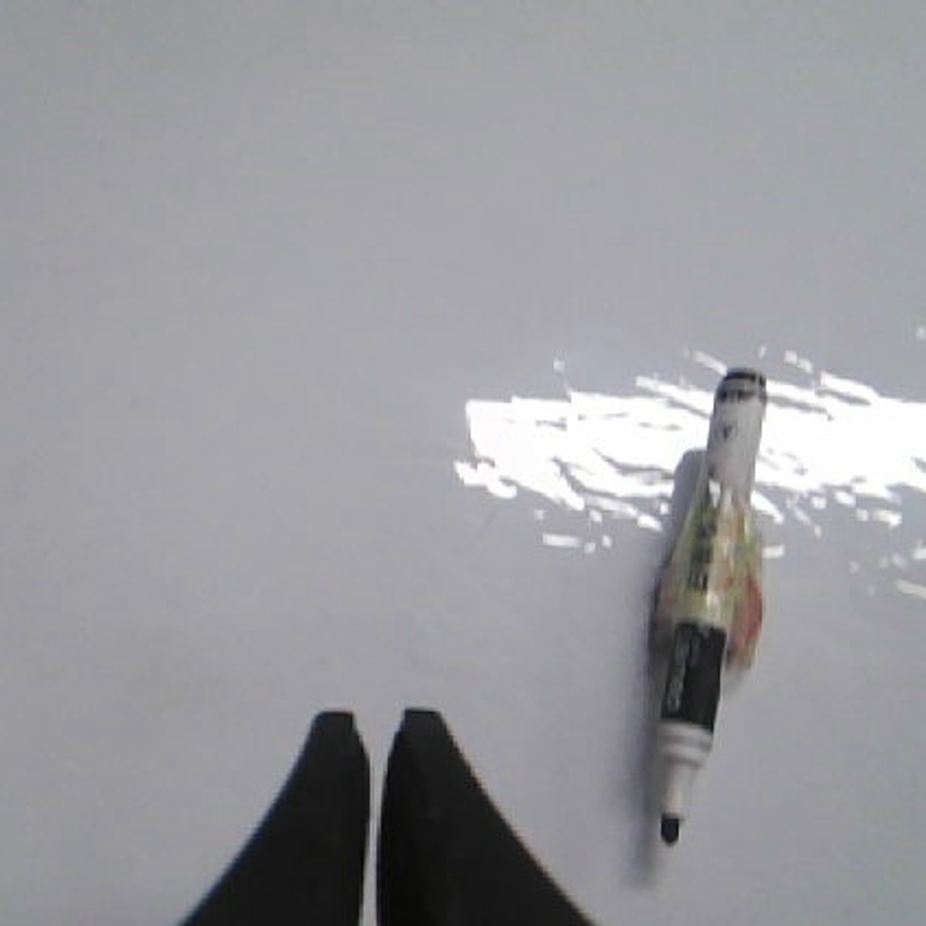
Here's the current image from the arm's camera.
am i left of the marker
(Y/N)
Y
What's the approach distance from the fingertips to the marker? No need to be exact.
The marker: 17 cm.
